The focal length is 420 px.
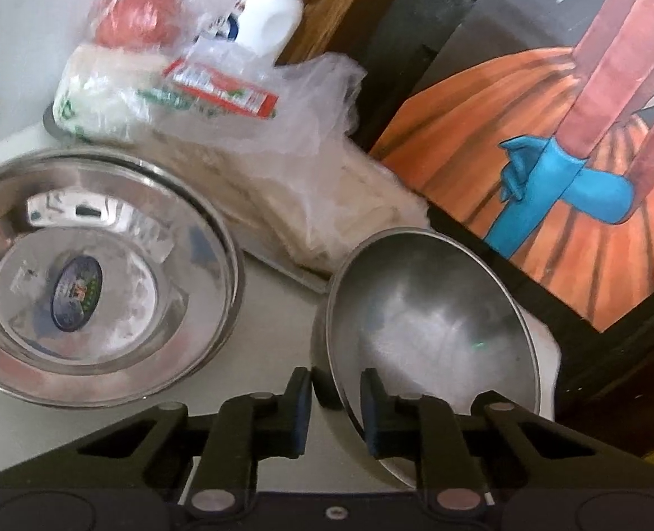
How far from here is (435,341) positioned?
0.648 ft

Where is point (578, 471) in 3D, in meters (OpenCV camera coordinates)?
(0.045, 0.037, 0.058)

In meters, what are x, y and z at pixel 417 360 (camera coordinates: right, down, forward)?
(0.043, 0.045, 0.191)

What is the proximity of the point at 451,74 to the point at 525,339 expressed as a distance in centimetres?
50.8

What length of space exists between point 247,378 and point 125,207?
12.3 cm

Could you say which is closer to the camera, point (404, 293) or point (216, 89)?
point (404, 293)

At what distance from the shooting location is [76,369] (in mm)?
154

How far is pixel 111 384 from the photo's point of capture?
155 millimetres

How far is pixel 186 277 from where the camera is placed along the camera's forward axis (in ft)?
0.712

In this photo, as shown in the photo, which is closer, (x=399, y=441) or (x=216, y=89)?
(x=399, y=441)

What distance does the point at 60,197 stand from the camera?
0.206 m

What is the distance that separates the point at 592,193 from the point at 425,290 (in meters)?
0.578

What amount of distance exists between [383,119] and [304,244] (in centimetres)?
45.2

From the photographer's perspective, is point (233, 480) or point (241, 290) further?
point (241, 290)

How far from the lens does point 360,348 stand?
174 millimetres

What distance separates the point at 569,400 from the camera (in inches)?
33.33

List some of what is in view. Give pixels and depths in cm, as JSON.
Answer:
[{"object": "white bottle", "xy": [276, 0], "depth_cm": 29.4}, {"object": "framed painting", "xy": [584, 145], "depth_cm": 55.8}, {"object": "steel bowl", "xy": [433, 324], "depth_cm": 20.0}, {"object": "wider steel plate", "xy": [86, 280], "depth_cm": 19.7}, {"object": "white bench", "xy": [271, 341], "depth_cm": 24.3}]

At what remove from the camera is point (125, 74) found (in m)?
0.231
